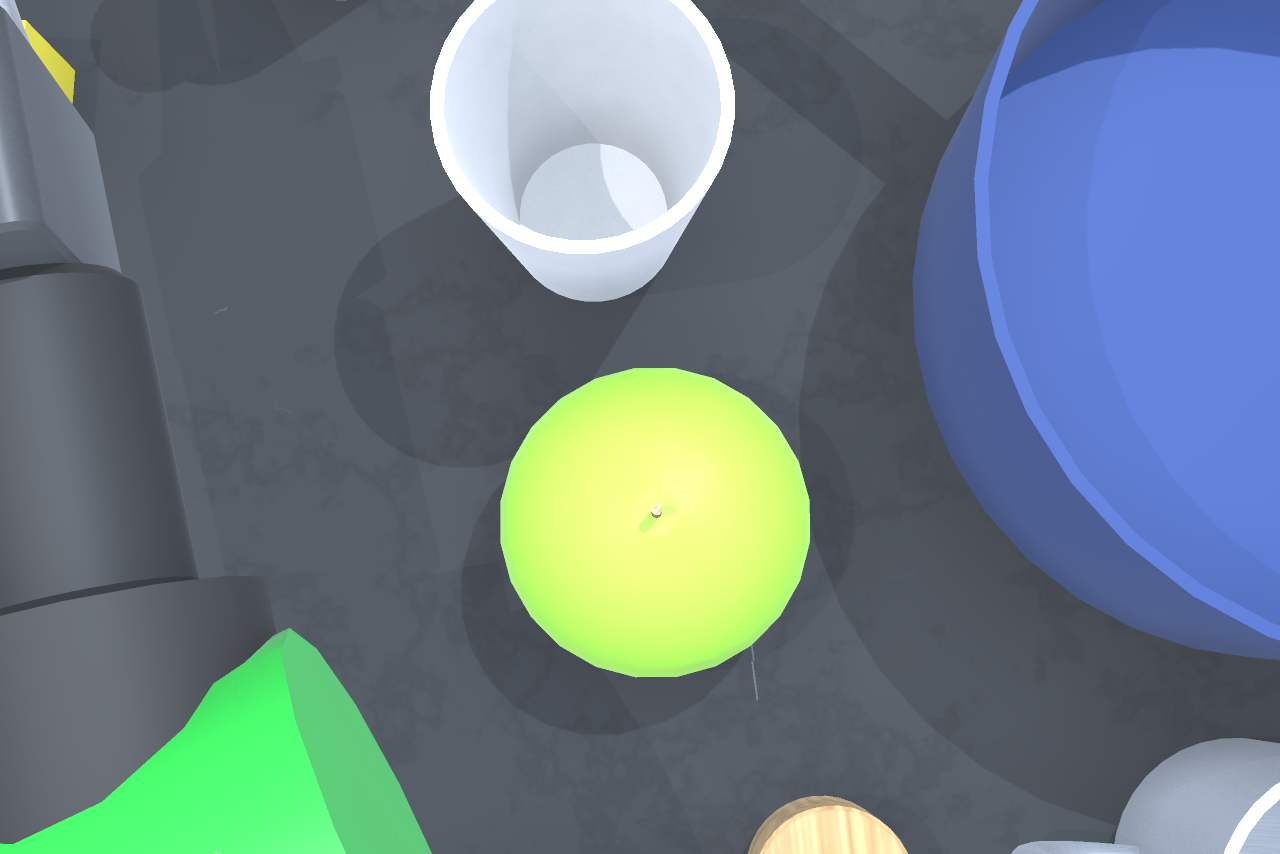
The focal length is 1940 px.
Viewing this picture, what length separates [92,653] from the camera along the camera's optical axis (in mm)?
348

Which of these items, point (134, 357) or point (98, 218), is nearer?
point (134, 357)

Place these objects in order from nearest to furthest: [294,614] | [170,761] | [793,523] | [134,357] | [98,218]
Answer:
[170,761] < [134,357] < [98,218] < [793,523] < [294,614]

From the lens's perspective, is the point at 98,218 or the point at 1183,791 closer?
the point at 98,218

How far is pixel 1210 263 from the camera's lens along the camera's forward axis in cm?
52.8

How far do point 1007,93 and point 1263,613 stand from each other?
0.514 ft

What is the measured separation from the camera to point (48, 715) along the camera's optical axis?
345mm

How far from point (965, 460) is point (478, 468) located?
13.0cm

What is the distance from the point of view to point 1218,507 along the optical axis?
52.0 centimetres

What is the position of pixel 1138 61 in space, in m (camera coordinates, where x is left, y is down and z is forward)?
(-0.137, -0.101, 0.534)

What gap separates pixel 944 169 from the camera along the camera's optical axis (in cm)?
49.4

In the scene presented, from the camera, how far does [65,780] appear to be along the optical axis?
1.126 feet

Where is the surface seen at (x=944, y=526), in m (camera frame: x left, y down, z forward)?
(-0.082, 0.027, 0.524)

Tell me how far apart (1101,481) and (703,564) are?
0.13 metres

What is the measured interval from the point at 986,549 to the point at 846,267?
8.6cm

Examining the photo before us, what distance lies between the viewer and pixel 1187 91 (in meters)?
0.53

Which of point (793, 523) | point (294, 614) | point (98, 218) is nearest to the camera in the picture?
point (98, 218)

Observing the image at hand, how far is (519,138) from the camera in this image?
1.641 feet

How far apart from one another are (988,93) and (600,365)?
0.15 meters

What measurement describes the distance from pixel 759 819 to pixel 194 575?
19.3cm

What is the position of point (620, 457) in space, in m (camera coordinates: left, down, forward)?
(0.005, 0.007, 0.455)

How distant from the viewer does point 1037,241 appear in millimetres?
528

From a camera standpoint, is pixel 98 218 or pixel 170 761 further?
pixel 98 218
